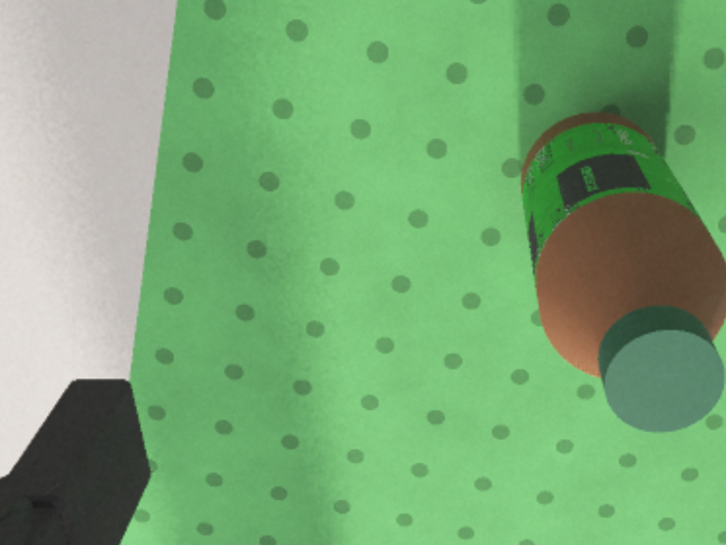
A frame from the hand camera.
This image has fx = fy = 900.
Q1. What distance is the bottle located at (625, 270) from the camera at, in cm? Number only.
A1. 23.5

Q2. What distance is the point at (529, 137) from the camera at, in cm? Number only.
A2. 34.5

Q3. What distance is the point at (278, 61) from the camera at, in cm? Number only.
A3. 34.4

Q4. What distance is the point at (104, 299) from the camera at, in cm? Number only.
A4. 39.7

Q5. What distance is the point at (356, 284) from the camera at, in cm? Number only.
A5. 38.0

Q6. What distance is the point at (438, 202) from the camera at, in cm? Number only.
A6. 36.1

